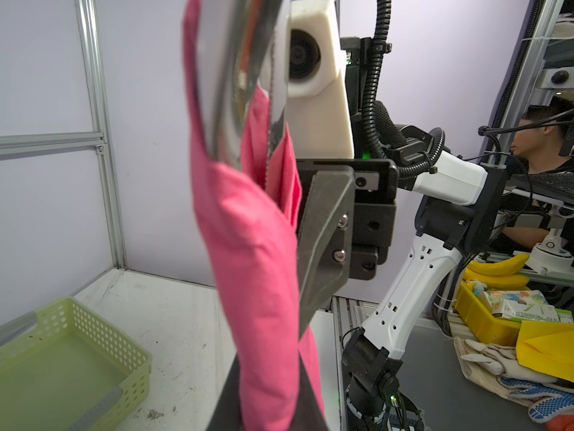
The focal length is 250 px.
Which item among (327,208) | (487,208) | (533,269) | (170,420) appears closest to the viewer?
(327,208)

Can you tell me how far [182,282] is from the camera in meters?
0.765

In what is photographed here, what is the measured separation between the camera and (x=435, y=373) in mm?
592

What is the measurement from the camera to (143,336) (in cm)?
57.1

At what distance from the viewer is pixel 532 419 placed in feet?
1.701

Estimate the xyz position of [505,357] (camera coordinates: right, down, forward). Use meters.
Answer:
(0.480, 0.292, 0.598)

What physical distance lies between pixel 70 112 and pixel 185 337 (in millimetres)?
600

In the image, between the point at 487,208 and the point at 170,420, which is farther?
the point at 170,420

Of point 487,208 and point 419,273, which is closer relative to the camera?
point 487,208

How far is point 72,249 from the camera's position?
66.2 centimetres

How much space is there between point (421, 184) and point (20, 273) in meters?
0.822

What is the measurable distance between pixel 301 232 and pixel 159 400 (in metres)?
0.516

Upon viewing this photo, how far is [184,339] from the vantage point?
0.579m

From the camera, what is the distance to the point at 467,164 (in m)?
0.345

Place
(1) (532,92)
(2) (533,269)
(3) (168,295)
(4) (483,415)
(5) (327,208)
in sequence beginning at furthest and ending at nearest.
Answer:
(2) (533,269), (3) (168,295), (1) (532,92), (4) (483,415), (5) (327,208)

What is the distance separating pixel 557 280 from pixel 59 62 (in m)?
1.697

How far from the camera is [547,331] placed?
613 millimetres

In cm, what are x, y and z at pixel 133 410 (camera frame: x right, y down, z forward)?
(-27.1, 32.1, 42.8)

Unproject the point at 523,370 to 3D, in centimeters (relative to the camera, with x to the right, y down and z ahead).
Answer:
(48.8, 29.9, 56.5)

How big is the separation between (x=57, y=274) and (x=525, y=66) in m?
1.175

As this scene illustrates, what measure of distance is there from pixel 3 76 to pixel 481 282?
124.1cm

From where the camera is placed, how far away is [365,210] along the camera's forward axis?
15.8 centimetres

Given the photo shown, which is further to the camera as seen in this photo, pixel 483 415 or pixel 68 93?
pixel 68 93
